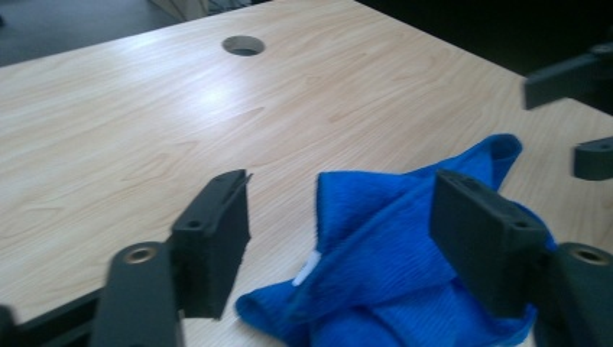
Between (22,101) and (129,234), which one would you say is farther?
(22,101)

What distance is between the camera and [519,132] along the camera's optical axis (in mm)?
323

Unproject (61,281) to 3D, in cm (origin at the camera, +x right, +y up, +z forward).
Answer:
(-13.4, -5.9, 17.0)

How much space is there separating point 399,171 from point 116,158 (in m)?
0.221

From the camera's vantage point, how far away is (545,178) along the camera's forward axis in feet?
0.922

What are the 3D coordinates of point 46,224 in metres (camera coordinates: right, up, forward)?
(-0.159, -0.031, 0.190)

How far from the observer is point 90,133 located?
24.4cm

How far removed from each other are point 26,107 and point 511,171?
1.366ft

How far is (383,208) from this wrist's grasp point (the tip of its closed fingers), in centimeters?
4.2

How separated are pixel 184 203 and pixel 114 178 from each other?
5.4 centimetres

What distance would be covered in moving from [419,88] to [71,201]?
33.9 centimetres

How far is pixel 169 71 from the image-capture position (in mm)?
313

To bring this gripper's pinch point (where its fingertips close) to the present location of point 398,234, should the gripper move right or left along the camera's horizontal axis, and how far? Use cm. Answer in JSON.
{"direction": "right", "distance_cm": 3.3}

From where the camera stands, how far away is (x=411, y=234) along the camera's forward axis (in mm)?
148

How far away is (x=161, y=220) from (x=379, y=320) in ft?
0.477

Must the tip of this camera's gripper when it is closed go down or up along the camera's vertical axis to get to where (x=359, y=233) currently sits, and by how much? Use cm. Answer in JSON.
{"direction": "down", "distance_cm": 1.9}

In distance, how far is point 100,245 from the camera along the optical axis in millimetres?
186

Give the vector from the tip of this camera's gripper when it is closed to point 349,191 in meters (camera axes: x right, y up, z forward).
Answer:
(0.010, -0.001, 0.033)

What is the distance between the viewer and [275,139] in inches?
10.53

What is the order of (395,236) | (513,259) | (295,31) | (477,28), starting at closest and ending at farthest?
(513,259)
(395,236)
(295,31)
(477,28)

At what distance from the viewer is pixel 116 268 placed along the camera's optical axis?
0.203 feet

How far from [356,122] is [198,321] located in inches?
8.30

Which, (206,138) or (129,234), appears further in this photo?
(206,138)

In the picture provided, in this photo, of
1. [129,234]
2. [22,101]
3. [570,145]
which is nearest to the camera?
[129,234]

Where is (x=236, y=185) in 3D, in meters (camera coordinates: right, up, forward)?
(-0.020, -0.003, 0.089)

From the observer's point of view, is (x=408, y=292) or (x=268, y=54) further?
(x=268, y=54)

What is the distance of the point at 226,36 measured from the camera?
0.375m
